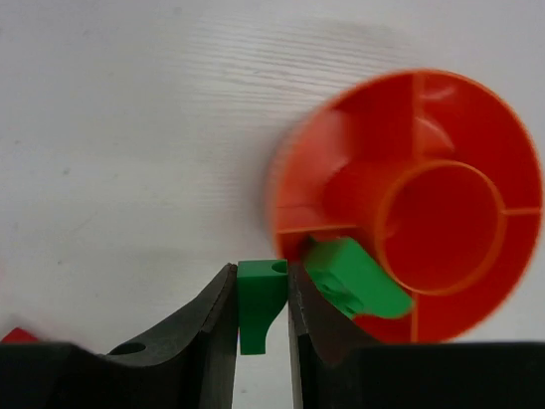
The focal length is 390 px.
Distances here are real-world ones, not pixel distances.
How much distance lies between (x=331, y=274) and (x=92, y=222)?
0.182 m

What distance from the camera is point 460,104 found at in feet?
0.688

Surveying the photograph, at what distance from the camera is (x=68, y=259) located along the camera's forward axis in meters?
0.275

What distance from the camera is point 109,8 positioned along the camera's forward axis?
10.06 inches

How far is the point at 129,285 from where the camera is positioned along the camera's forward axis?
283mm

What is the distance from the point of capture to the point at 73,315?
281mm

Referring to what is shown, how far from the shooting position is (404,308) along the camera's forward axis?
0.605 feet

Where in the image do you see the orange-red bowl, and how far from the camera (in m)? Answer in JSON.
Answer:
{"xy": [524, 173], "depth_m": 0.212}

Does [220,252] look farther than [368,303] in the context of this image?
Yes

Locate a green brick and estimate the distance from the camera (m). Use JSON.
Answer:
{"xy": [259, 312], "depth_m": 0.142}

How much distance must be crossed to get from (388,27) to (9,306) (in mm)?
332

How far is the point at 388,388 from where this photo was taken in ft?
0.103

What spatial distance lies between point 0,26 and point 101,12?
62mm

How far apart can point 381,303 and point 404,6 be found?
0.213 metres

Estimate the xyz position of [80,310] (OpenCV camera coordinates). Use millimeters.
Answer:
(-139, 77, 281)

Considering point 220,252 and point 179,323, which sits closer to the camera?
point 179,323

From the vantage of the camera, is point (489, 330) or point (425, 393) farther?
point (489, 330)

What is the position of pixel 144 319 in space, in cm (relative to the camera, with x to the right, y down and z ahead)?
(-9.4, 8.5, 28.8)

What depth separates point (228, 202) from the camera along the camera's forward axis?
28.3cm
